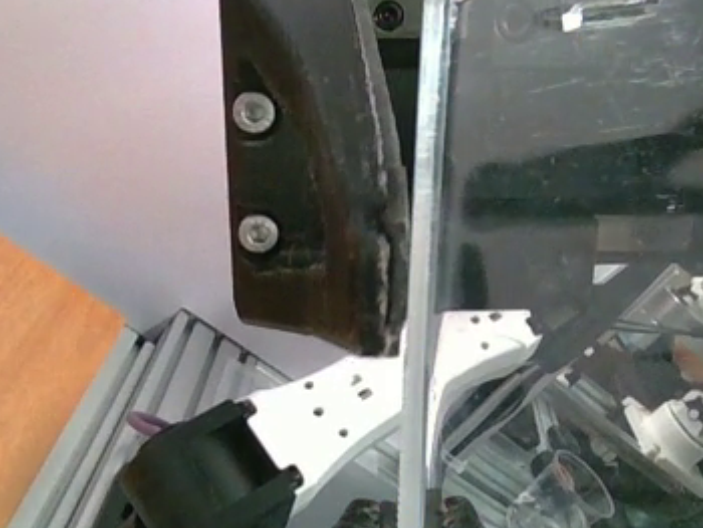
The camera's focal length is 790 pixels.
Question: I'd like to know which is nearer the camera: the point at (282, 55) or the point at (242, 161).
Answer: the point at (282, 55)

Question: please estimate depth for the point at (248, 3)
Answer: 0.119 m

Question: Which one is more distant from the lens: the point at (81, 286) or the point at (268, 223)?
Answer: the point at (81, 286)

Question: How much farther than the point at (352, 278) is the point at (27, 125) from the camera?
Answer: 0.589 m

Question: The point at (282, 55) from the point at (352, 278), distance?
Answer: 0.040 m

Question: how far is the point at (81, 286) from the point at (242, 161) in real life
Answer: 0.644 m

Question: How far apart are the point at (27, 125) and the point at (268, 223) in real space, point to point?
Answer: 0.605 m

